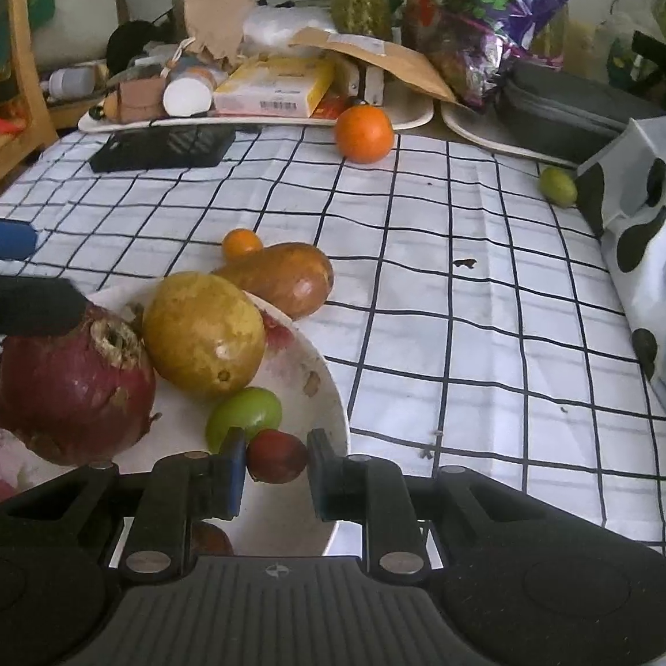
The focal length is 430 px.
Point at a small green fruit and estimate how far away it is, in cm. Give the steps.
Pixel: (244, 415)
Endpoints: (204, 431), (280, 401)
Apparent size = sqrt((280 - 204)^2 + (431 - 401)^2) = 82 px
Actual size ≈ 3.6 cm
Distance from the camera = focal length * actual size / apparent size = 430 * 3.6 / 82 = 18.9 cm
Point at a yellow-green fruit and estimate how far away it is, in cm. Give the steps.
Pixel: (203, 333)
Endpoints: (150, 299), (257, 371)
Apparent size = sqrt((257 - 150)^2 + (371 - 299)^2) = 129 px
Actual size ≈ 5.9 cm
Distance from the camera = focal length * actual size / apparent size = 430 * 5.9 / 129 = 19.7 cm
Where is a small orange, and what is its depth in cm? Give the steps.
Pixel: (242, 243)
Endpoints: (222, 248), (258, 236)
Apparent size = sqrt((258 - 222)^2 + (248 - 236)^2) = 38 px
Actual size ≈ 2.4 cm
Distance from the camera = focal length * actual size / apparent size = 430 * 2.4 / 38 = 27.2 cm
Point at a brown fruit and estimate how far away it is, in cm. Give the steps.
Pixel: (282, 277)
Endpoints: (251, 252), (327, 297)
Apparent size = sqrt((327 - 251)^2 + (297 - 252)^2) = 88 px
Actual size ≈ 5.1 cm
Distance from the camera = focal length * actual size / apparent size = 430 * 5.1 / 88 = 24.9 cm
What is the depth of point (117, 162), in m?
0.39
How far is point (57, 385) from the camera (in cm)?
15.4
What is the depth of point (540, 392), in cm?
20.0
